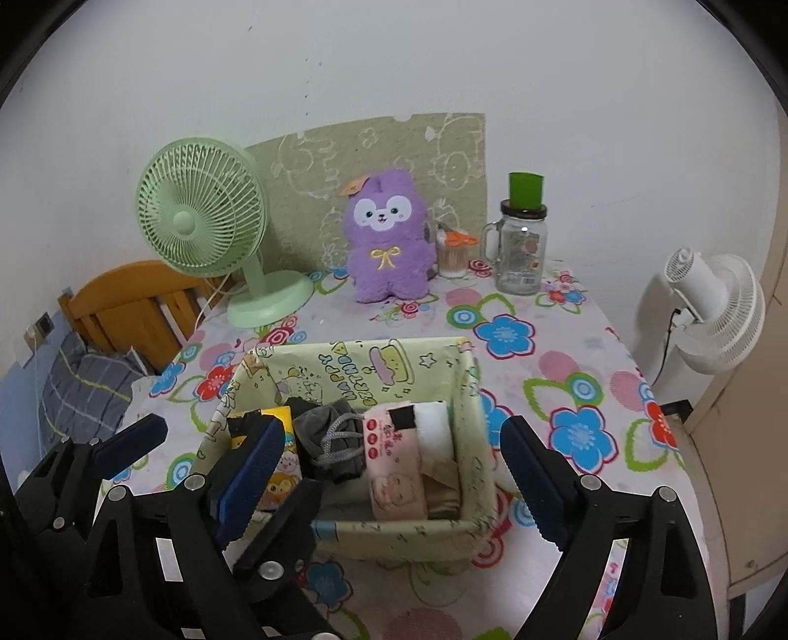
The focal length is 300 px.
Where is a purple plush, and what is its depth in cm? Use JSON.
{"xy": [387, 237], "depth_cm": 43.2}
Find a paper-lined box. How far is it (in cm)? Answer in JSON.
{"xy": [458, 529], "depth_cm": 12.5}
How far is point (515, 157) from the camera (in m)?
0.434
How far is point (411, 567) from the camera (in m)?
0.183
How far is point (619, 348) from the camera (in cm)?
32.7
